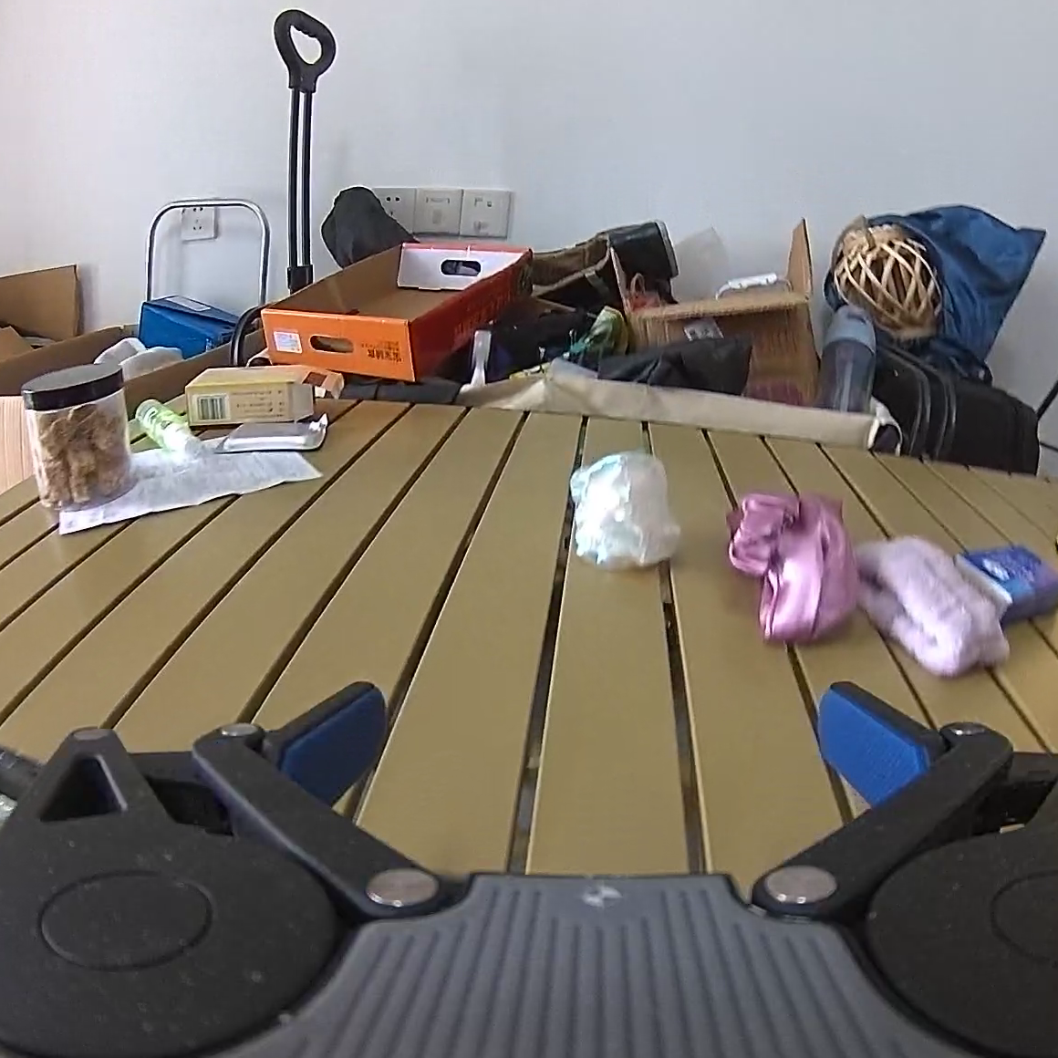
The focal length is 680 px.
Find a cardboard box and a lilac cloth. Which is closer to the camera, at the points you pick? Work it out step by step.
Cardboard box: pixel (772, 316), depth ≈ 81.9 cm
Lilac cloth: pixel (919, 601), depth ≈ 33.6 cm
Comparison: 33.6 < 81.9
Closer to the camera: lilac cloth
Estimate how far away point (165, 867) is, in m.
0.054
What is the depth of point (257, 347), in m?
0.787
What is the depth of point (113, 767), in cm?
7.1
